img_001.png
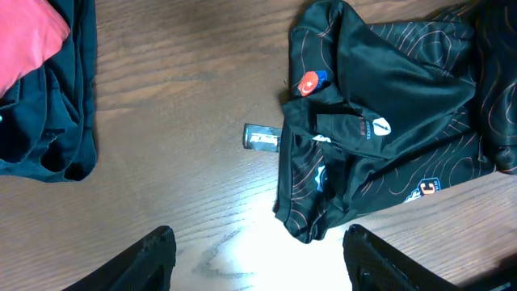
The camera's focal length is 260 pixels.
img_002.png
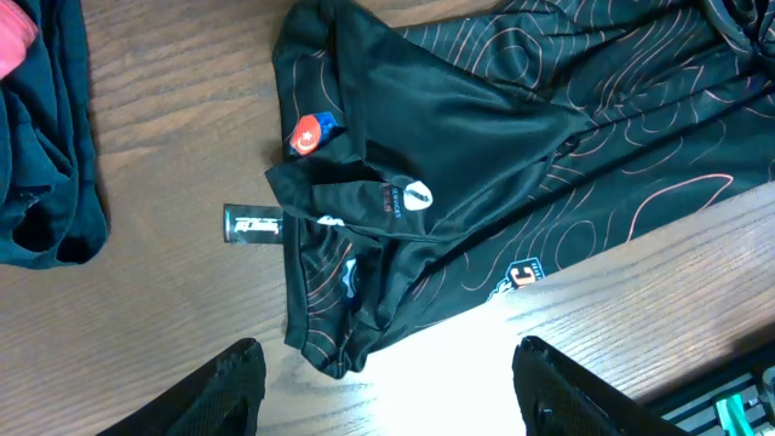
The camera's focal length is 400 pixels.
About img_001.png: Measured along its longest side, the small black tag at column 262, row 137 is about 4.5cm.
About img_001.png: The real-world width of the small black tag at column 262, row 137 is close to 3.0cm.
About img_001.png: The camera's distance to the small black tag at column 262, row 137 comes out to 32.5cm.
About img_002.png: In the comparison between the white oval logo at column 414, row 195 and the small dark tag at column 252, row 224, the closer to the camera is the white oval logo.
